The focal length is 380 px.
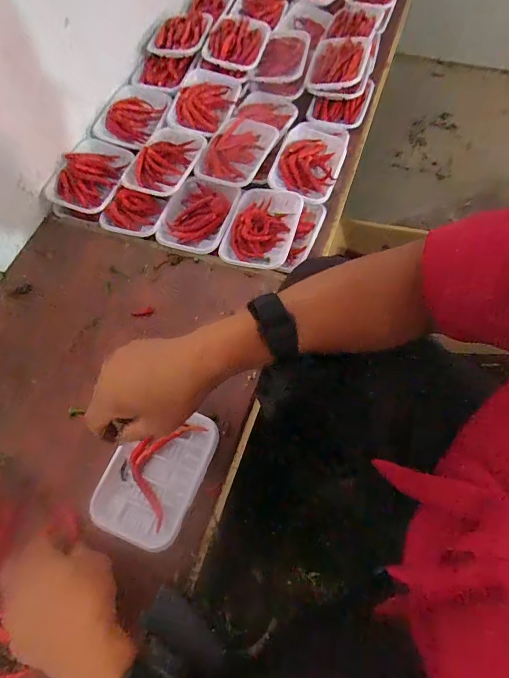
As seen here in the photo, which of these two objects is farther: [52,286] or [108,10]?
[108,10]

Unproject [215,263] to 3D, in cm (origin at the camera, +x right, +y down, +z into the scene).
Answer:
(-5.3, -10.4, 52.0)

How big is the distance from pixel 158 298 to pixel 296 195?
249mm

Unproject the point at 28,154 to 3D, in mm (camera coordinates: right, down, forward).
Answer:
(-309, -253, 519)

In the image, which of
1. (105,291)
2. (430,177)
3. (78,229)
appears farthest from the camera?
(430,177)

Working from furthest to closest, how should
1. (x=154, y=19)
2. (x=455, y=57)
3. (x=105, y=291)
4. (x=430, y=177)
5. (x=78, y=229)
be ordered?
(x=455, y=57) > (x=430, y=177) > (x=154, y=19) > (x=78, y=229) > (x=105, y=291)

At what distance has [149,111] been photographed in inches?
25.07

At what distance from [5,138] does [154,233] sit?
0.700 feet

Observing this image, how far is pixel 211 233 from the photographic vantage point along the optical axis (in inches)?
21.45

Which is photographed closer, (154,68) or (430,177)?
(154,68)

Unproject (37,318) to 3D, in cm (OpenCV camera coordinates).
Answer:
(-28.3, -2.7, 49.6)

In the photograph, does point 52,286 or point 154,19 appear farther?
point 154,19

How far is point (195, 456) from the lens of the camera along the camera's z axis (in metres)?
0.41

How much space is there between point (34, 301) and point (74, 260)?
0.08m

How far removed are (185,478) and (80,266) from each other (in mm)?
332

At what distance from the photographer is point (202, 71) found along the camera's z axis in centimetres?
65.8

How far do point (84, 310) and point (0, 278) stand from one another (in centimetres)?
15.2

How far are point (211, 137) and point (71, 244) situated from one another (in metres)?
0.28

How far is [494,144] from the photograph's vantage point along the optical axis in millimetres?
1134

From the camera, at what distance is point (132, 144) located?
609 millimetres

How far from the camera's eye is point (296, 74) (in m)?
0.66

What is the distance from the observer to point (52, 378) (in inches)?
18.03

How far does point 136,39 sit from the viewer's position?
651mm
